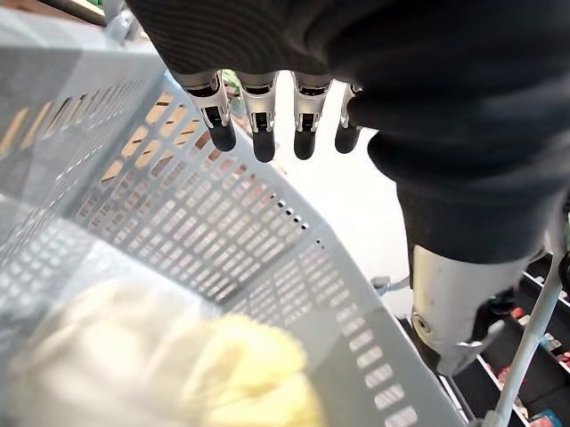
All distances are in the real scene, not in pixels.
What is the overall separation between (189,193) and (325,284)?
0.184 metres

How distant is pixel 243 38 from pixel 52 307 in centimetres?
26.7

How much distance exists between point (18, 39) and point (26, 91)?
20mm

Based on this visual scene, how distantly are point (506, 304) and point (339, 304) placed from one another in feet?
0.539

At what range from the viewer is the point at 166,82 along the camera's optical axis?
241 mm

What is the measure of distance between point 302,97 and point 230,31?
9.1 centimetres

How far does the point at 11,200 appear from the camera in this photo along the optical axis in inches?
5.15

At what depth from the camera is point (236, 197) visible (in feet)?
1.038

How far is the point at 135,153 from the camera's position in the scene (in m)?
0.268

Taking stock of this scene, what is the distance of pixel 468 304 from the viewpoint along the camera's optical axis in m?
0.123

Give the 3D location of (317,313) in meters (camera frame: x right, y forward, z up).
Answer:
(0.027, 0.286, -0.098)

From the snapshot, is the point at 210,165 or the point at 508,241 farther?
the point at 210,165

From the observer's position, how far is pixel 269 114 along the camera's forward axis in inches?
5.71

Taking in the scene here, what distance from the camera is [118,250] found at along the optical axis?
310 millimetres

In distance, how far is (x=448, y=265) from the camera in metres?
0.109

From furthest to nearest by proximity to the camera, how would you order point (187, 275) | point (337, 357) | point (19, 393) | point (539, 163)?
point (187, 275)
point (337, 357)
point (19, 393)
point (539, 163)

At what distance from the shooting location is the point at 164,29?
68 millimetres

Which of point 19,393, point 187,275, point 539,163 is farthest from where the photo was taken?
point 187,275

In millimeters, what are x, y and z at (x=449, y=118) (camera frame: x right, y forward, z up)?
(35, 61, 23)

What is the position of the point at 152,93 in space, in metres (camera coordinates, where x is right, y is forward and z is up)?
(-0.125, 0.242, 0.115)

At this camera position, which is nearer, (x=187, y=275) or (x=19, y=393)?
(x=19, y=393)

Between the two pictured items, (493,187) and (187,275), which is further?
(187,275)

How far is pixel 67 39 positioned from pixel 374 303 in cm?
25.5
